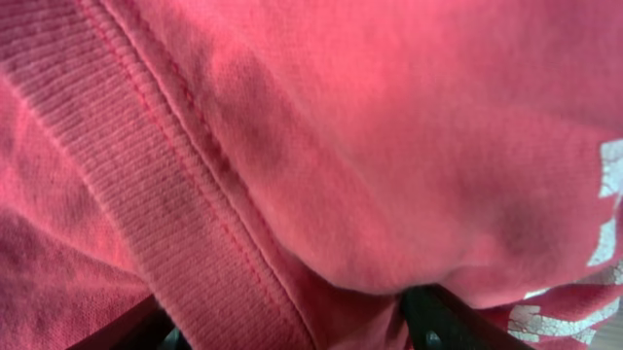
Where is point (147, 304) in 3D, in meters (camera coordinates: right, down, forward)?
(-0.036, 0.030, 0.071)

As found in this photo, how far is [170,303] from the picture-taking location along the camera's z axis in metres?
0.072

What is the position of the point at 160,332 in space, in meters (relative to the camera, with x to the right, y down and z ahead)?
(-0.033, 0.036, 0.070)

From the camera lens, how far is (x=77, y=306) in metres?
0.095

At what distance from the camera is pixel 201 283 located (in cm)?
7.3

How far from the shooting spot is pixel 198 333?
72 mm

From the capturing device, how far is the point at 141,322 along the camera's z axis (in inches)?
2.52

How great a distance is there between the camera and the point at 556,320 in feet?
0.316

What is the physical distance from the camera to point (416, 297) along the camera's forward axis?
8.8 cm

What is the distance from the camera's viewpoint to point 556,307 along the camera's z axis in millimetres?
96

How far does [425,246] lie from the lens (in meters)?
0.076

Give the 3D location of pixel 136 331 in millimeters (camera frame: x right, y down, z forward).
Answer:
(-34, 31, 61)
